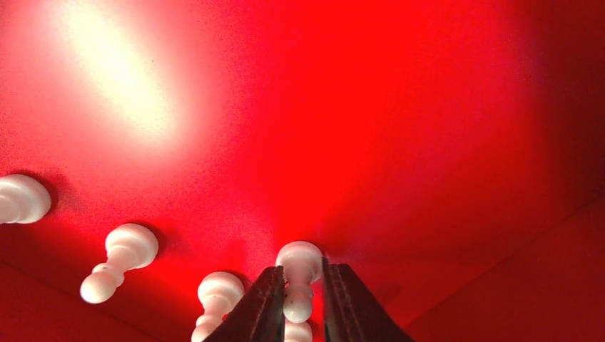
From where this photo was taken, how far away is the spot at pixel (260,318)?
6.1cm, roughly.
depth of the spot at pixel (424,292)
Its depth is about 10.8cm.
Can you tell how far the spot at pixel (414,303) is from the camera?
11.0cm, roughly.
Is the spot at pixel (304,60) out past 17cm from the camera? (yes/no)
No
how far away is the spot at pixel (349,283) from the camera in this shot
It's roughly 7.7cm from the lens.
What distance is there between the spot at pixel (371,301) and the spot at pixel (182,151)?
Just about 6.3cm.
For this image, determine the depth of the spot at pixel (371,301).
Roughly 6.9cm from the viewpoint.
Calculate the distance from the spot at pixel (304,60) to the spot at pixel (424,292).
They're about 8.8cm apart.
